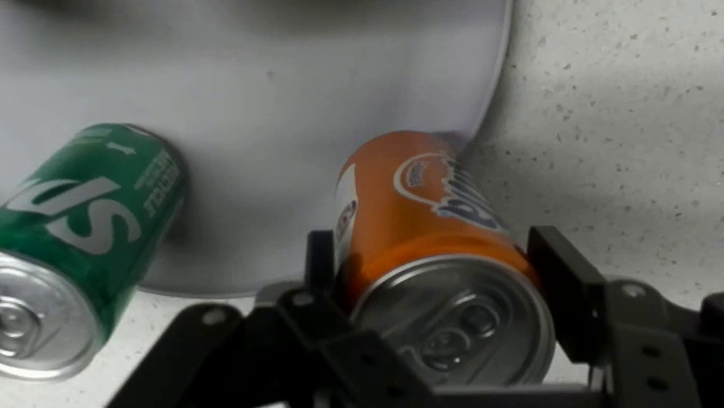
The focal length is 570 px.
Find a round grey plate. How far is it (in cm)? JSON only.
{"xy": [273, 59], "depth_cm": 24.4}
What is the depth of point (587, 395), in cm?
9.2
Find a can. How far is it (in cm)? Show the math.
Position in the image: (34, 279)
Opposite edges: (0, 206), (130, 294)
Span in pixels = sqrt((130 - 0)^2 + (294 - 206)^2) = 157 px
Real span: about 5.1 cm
Depth = focal length * real span / span in pixels = 570 * 5.1 / 157 = 18.5 cm
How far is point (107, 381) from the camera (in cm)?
33.0
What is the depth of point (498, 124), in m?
0.26
